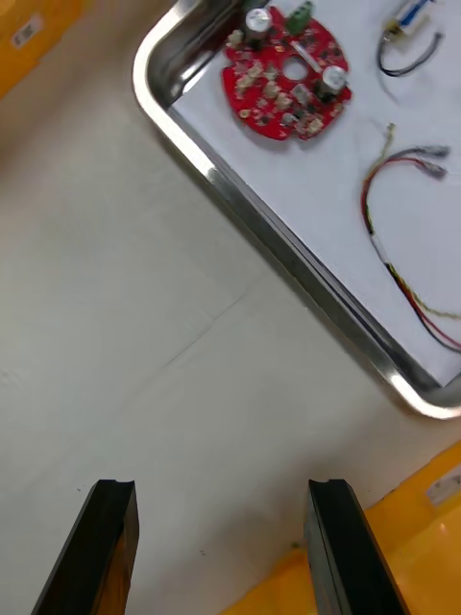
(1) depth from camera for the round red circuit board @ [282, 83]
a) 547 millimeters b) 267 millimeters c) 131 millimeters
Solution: b
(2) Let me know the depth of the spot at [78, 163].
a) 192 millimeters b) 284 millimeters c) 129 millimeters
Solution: b
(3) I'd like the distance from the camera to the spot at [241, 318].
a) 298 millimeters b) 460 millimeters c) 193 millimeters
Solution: a
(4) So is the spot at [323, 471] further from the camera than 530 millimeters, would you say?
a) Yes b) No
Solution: b
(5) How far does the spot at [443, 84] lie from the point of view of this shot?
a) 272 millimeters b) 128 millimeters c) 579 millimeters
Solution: a
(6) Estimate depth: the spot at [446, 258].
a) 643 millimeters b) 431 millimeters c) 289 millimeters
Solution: c
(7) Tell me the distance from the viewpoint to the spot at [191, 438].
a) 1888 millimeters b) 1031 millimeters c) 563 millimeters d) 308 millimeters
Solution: d
